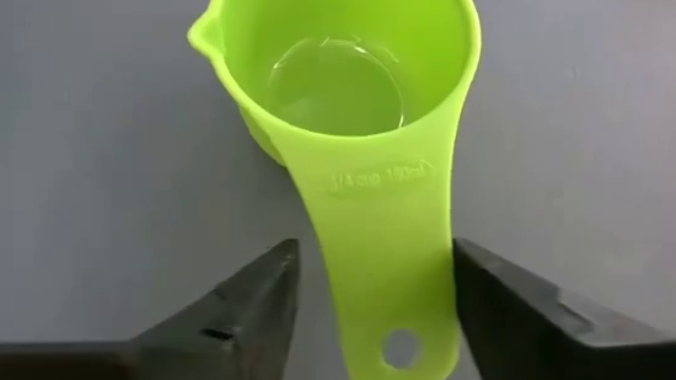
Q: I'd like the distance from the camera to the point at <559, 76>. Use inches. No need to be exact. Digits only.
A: 7
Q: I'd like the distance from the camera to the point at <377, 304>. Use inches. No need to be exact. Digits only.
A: 4
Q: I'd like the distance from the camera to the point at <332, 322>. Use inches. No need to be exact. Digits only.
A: 5
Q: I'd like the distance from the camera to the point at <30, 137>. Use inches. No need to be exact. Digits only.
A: 6
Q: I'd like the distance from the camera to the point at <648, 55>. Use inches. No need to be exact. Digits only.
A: 7
